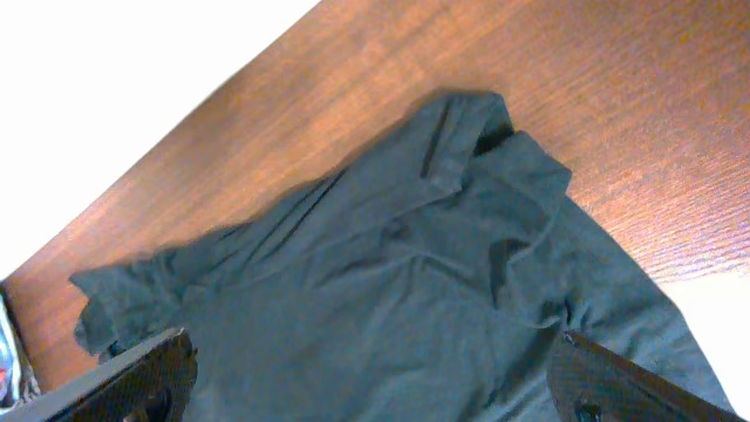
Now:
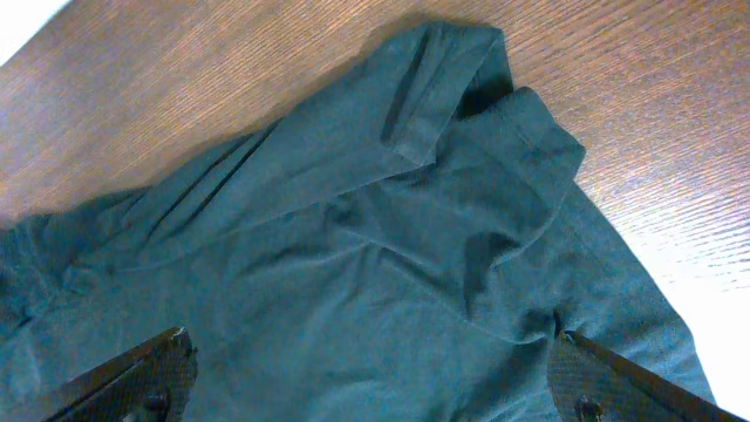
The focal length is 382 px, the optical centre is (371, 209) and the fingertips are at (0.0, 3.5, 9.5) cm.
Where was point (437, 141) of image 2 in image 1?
[461, 174]
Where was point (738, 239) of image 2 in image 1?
[705, 233]
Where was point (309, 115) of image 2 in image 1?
[368, 162]
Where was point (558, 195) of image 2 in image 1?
[554, 205]
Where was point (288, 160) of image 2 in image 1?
[353, 195]
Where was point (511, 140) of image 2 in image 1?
[514, 167]
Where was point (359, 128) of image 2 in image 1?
[404, 168]
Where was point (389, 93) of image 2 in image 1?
[425, 142]
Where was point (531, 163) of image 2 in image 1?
[531, 183]
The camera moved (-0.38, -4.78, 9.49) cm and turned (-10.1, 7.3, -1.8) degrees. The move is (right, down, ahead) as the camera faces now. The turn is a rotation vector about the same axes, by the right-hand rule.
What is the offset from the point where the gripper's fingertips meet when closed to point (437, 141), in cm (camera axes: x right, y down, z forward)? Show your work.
In image 1: (461, 174)
Lens distortion: small
Without the rotation = (461, 174) rotated by (10.1, -7.3, 1.8) degrees = (415, 108)
Parallax in y = 108 - 141 = -33 px
Pixels from centre = 108 - 209 = -101 px
Depth = (focal length · move down - pixels from centre · move ahead) / parallax = (382 · (-4.78) - (-101) · 9.49) / (-33) = (-1825.96 - (-958.49)) / (-33) = -867.47 / (-33) = 26.3 cm
Right of the camera = (x - centre x) · depth / focal length = (437 - 371) · 26.3 / 382 = 4.5 cm
Down from the camera = (y - centre y) · depth / focal length = (141 - 209) · 26.3 / 382 = -4.7 cm
Offset = (right, down, depth) - fingertips = (4.5, -4.7, 26.3) - (0.0, 3.5, 9.5) = (4.5, -8.2, 16.8) cm
Is that point where the fingertips would close? no
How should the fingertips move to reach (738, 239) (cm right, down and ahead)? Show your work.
In image 1: (705, 233)
Lens distortion: small
Without the rotation = (705, 233) rotated by (10.1, -7.3, 1.8) degrees = (628, 175)
Parallax in x = 628 - 738 = -110 px
Pixels from centre = 628 - 371 = 257 px
Depth = (focal length · move right - pixels from centre · move ahead) / parallax = (382 · (-0.38) - 257 · 9.49) / (-110) = (-145.16 - 2438.93) / (-110) = -2584.09 / (-110) = 23.5 cm
Right of the camera ≈ 22.9 cm
Down from the camera ≈ 1.9 cm
Offset = (right, down, depth) - fingertips = (22.9, 1.9, 23.5) - (0.0, 3.5, 9.5) = (22.9, -1.6, 14.0) cm
Is that point where the fingertips would close? no
